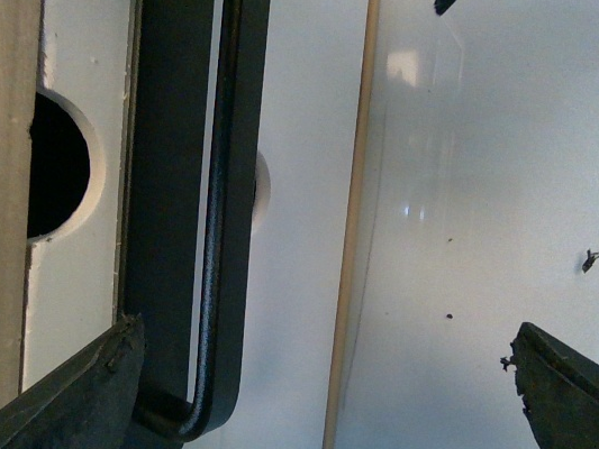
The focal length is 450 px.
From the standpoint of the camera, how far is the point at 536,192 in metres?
0.233

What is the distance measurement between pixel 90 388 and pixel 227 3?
0.098 metres

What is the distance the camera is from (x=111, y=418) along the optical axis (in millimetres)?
83

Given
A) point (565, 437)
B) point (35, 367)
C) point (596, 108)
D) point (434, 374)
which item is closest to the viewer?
point (565, 437)

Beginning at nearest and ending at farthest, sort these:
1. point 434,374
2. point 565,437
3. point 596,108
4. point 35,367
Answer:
point 565,437 < point 35,367 < point 596,108 < point 434,374

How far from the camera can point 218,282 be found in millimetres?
121

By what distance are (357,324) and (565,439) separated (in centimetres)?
19.9

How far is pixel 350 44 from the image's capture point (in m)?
0.252

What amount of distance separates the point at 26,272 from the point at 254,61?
82 mm

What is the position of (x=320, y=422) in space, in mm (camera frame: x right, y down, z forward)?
(13, 119, 266)

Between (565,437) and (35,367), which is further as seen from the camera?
(35,367)

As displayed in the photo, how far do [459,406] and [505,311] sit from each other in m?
0.060

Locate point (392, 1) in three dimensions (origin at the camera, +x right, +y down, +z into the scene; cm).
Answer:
(5.6, -13.4, 27.5)

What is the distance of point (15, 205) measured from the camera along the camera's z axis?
0.347 feet

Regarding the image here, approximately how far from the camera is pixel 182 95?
129mm

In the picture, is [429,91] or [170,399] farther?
[429,91]

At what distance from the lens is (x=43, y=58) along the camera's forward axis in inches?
4.26

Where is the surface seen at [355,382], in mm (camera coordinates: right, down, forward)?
(36, 100, 282)

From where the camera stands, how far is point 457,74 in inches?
10.04

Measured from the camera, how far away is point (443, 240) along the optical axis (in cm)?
25.7

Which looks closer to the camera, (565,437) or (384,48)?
(565,437)

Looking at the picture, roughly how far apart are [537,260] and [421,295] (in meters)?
0.063

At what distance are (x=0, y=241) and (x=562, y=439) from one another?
0.128 m
